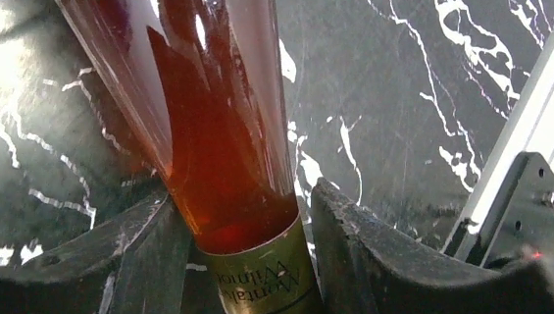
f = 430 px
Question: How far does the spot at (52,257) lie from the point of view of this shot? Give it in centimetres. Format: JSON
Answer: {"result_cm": 7.8}

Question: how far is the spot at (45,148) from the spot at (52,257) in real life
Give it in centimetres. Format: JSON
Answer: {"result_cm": 6.3}

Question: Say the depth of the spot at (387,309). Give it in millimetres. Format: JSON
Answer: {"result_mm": 68}

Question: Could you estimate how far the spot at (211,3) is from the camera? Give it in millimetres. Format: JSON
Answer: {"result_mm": 95}

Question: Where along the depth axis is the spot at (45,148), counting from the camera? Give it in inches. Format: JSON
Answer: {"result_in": 5.1}

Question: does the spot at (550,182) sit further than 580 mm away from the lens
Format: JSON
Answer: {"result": false}

